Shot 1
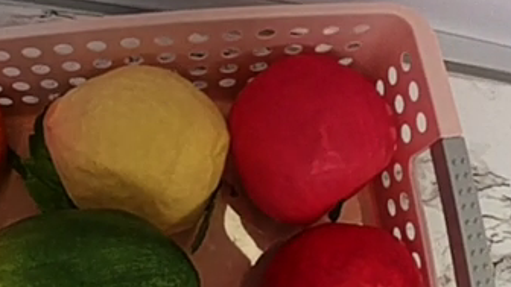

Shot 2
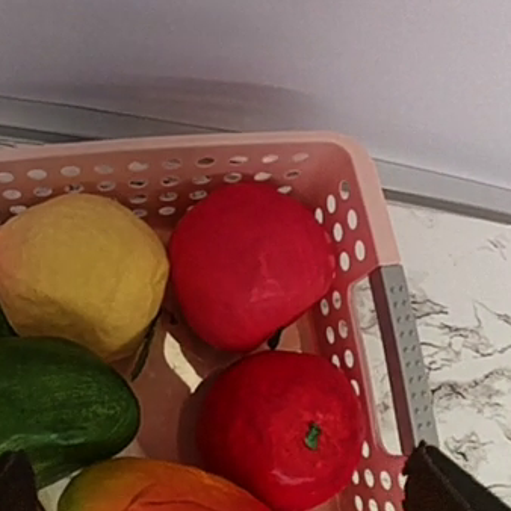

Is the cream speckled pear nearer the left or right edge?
left
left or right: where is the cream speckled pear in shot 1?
left
